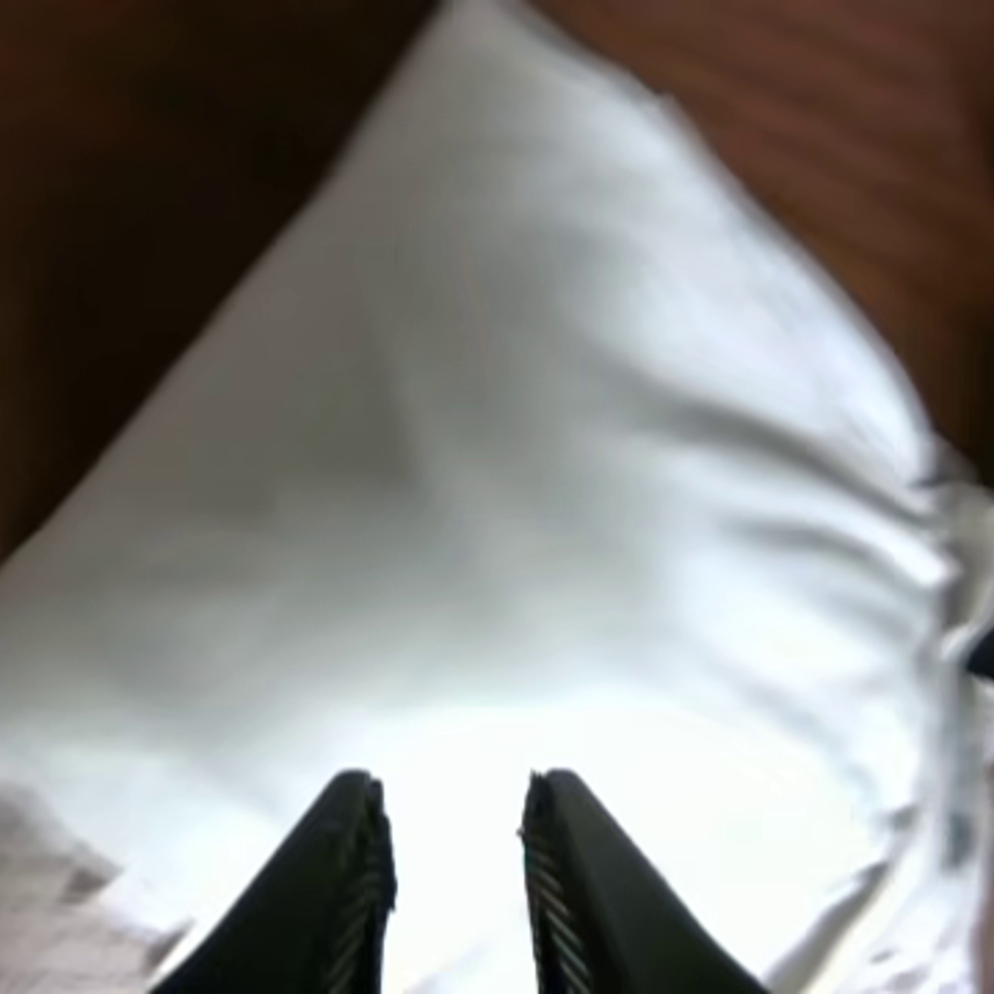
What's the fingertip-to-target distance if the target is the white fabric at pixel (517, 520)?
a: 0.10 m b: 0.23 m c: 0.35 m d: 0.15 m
a
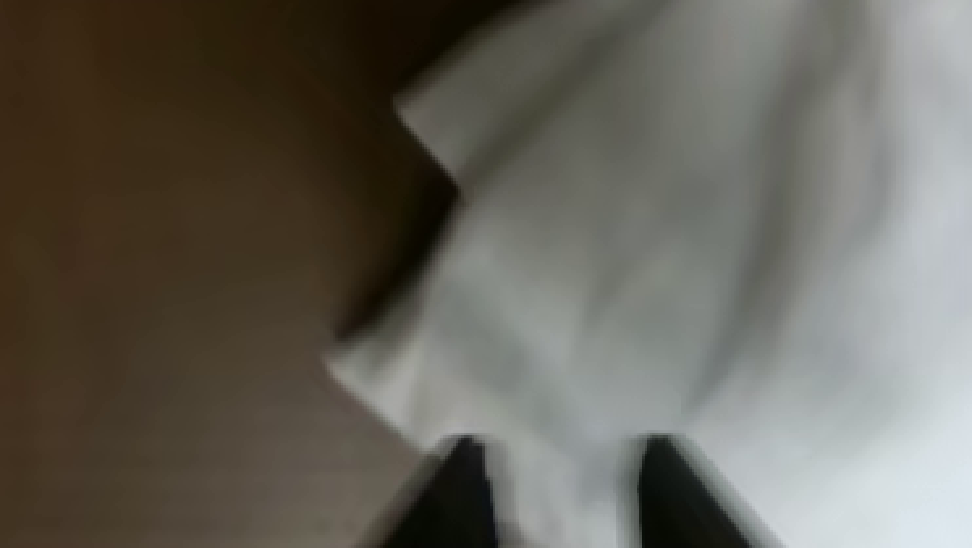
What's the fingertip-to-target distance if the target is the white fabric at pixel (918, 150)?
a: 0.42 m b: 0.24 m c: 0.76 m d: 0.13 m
d
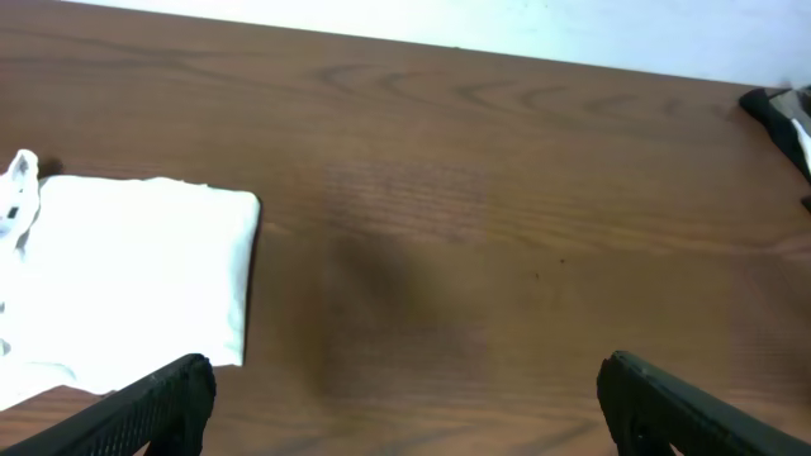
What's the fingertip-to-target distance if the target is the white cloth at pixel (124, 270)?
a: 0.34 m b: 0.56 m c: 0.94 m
a
